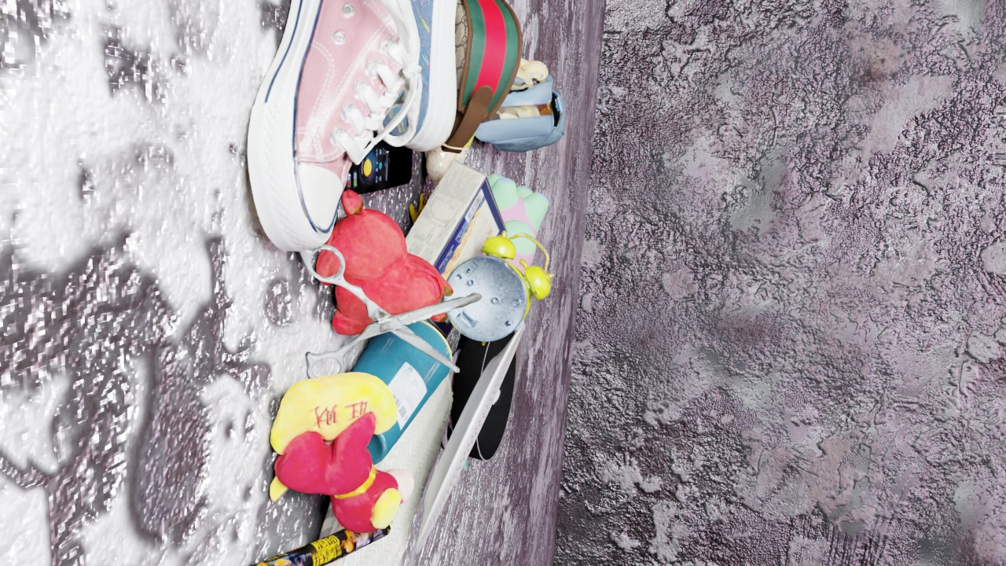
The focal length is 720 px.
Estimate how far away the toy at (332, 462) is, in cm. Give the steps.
Opposite edges: (354, 372), (354, 532)
True size ≈ 11.5 cm
Size in the image = 532 - 372 = 160 px
Distance from the camera = focal length * true size / size in the image = 720 * 11.5 / 160 = 51.8 cm
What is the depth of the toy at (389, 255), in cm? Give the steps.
Opposite edges: (346, 190), (394, 314)
True size ≈ 10.3 cm
Size in the image = sqrt((394 - 346)^2 + (314 - 190)^2) = 133 px
Distance from the camera = focal length * true size / size in the image = 720 * 10.3 / 133 = 55.8 cm
